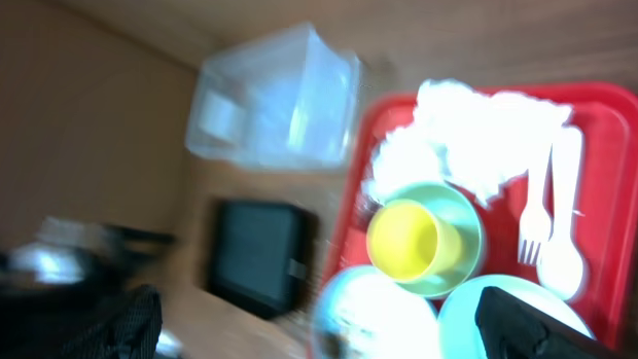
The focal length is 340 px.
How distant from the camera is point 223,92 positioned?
0.693 m

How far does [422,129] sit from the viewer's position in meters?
0.401

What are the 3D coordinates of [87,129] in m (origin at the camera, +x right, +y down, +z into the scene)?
(-0.490, -0.107, 0.702)

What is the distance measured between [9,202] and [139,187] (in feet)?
0.737

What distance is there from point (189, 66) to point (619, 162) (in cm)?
87.2

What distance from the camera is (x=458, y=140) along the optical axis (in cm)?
37.4

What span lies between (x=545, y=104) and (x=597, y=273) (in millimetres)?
156

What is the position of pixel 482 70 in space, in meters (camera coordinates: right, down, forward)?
(0.190, -0.127, 0.385)

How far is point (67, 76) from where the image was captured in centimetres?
67.8

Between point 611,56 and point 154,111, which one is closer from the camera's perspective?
point 611,56

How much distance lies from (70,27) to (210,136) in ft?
1.214

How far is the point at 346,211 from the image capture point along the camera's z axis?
47.9 cm

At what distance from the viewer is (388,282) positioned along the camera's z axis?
406 millimetres

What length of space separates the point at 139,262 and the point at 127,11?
65.4 centimetres

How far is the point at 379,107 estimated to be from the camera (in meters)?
0.470

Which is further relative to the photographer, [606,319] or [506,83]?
[506,83]

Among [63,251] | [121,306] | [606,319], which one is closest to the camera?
[121,306]

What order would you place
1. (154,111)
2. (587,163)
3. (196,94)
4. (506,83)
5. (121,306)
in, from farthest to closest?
(196,94), (154,111), (506,83), (587,163), (121,306)

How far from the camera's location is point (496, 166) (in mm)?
341

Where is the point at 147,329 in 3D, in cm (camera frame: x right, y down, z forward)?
(-4.6, 4.0, 8.8)

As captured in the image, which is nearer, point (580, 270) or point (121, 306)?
point (121, 306)

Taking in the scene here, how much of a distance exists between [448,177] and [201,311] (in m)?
0.580

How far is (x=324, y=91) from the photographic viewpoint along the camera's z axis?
0.480m
